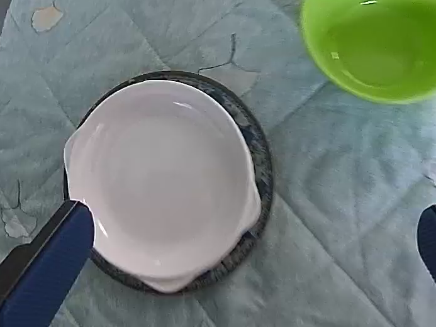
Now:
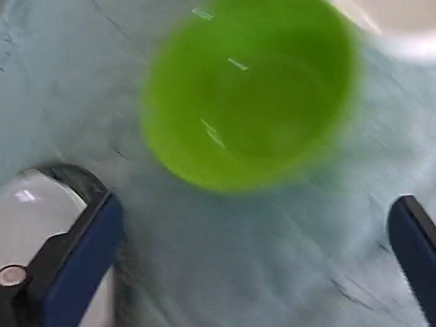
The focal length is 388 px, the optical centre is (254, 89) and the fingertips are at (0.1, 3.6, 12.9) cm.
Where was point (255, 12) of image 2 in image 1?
out of view
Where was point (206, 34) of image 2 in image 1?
out of view
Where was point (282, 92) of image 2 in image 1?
[390, 35]
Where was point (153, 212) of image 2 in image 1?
[281, 118]
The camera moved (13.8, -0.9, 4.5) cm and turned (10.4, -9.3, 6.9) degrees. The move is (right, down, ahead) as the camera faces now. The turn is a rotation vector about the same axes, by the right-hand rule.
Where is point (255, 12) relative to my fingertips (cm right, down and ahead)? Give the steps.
Same point in image 1: out of view, so can't triangulate
Estimated depth ≈ 23.6 cm
Right of the camera = (x - centre x) · depth / focal length = (255 - 254) · 23.6 / 388 = 0.1 cm
Down from the camera = (y - centre y) · depth / focal length = (12 - 89) · 23.6 / 388 = -4.7 cm
Offset = (right, down, depth) - fingertips = (0.1, -4.7, 23.6) - (0.1, 3.6, 12.9) = (0.0, -8.3, 10.7) cm
Between the fingers? no
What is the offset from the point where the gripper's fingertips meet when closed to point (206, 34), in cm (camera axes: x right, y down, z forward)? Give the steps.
Same point in image 1: out of view, so can't triangulate
Estimated depth ≈ 24.2 cm
Right of the camera = (x - centre x) · depth / focal length = (206 - 254) · 24.2 / 388 = -3.0 cm
Down from the camera = (y - centre y) · depth / focal length = (34 - 89) · 24.2 / 388 = -3.4 cm
Offset = (right, down, depth) - fingertips = (-3.0, -3.4, 24.2) - (0.1, 3.6, 12.9) = (-3.1, -7.0, 11.3) cm
Between the fingers? no
